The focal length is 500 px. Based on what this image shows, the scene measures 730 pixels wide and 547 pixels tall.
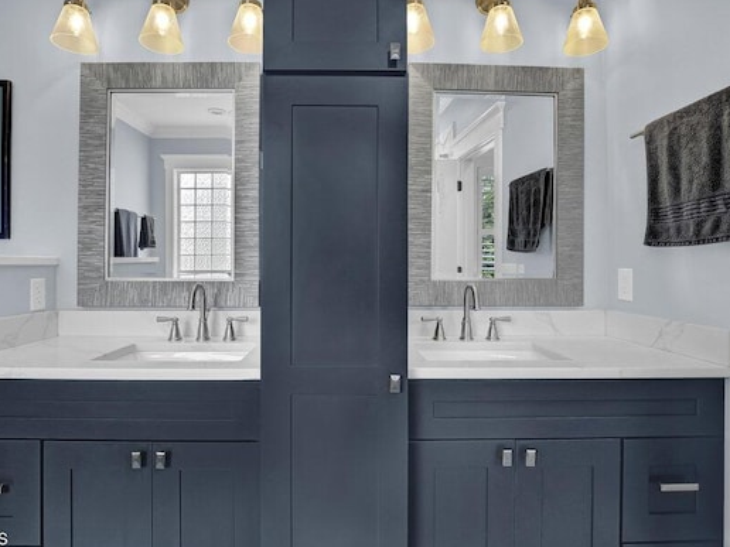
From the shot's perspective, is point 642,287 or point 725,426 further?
point 642,287

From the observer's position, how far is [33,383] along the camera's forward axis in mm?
1403

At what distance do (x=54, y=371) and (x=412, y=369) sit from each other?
1.04 metres

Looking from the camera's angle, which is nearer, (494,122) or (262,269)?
(262,269)

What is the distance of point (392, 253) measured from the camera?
139 centimetres

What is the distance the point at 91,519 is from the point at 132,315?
31.1 inches

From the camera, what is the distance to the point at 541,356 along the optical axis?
1.89 m

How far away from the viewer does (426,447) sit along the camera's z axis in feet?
4.87

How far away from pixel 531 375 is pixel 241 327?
3.64 ft

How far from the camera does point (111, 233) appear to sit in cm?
197

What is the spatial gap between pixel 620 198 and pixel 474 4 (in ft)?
3.26

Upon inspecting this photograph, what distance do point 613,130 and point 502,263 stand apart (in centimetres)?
70

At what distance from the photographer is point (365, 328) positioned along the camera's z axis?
1.39 metres

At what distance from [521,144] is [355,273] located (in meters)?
1.11

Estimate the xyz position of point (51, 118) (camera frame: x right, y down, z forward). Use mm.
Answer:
(-1281, -636, 1936)

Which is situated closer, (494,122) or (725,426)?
(725,426)

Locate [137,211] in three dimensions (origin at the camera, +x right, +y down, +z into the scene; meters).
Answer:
(-0.93, -0.25, 1.97)

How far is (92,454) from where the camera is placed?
1.42m

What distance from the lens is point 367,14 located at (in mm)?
1369

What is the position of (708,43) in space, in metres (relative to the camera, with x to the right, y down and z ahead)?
(1.06, -0.71, 1.59)

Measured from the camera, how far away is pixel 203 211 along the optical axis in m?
1.98
